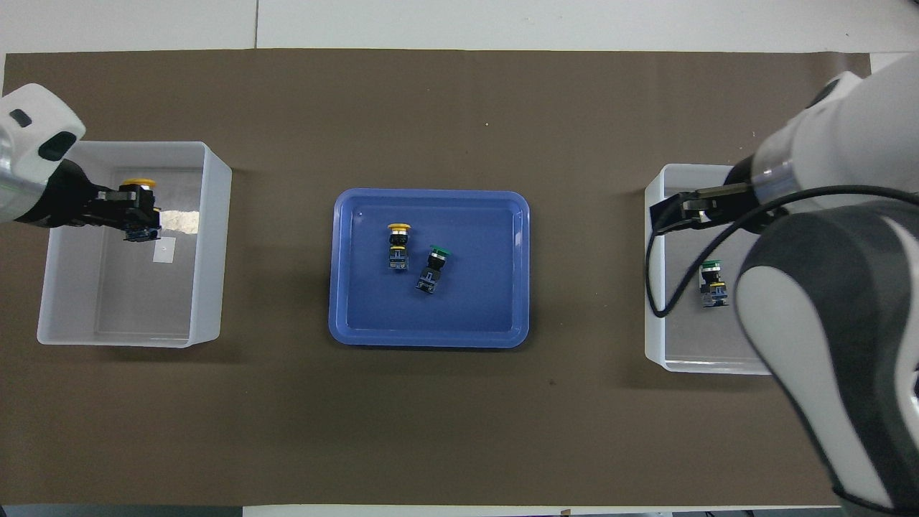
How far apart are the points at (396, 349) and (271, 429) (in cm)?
24.3
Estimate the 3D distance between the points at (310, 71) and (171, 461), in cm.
70.9
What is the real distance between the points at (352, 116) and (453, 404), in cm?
53.8
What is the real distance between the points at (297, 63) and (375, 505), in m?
0.781
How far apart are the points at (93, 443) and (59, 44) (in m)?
0.725
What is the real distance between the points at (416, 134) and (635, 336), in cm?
52.1
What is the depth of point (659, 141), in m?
0.881
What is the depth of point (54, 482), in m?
0.810
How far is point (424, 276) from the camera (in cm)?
82.0
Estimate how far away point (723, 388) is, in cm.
83.7
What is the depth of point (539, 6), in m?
0.915
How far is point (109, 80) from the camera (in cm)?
89.2
